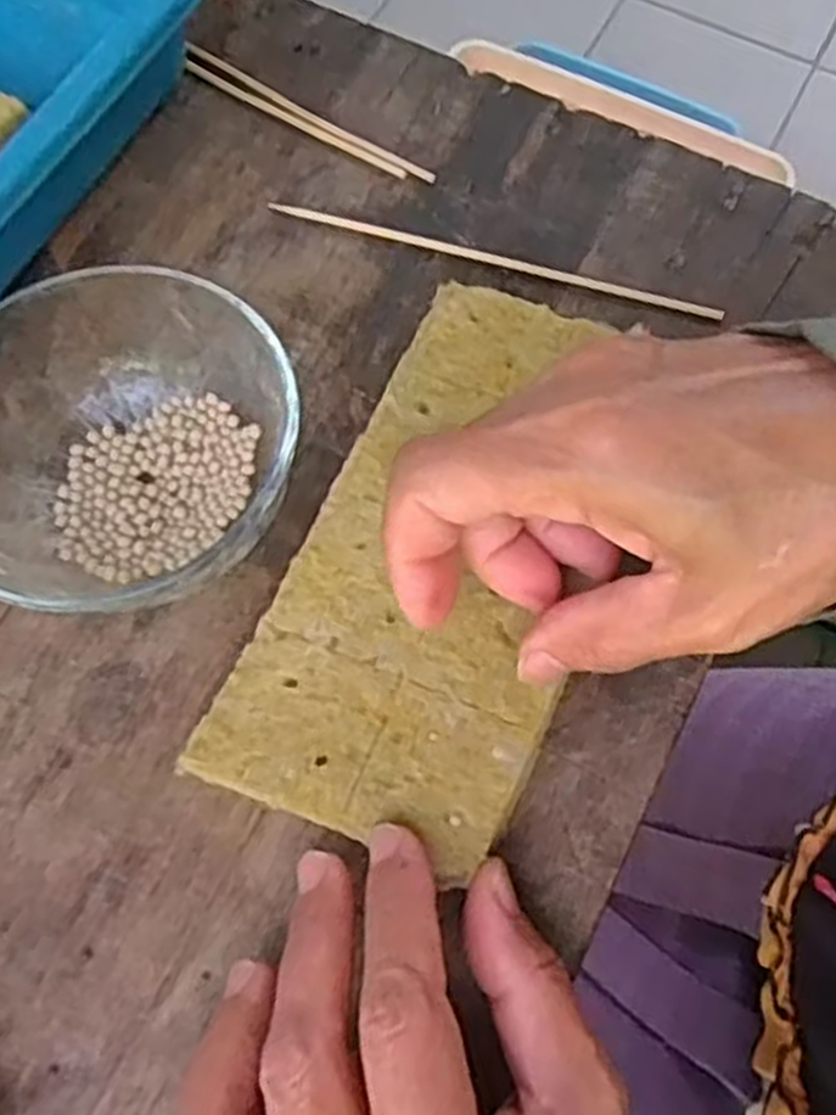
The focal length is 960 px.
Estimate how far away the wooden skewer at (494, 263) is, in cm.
30.5
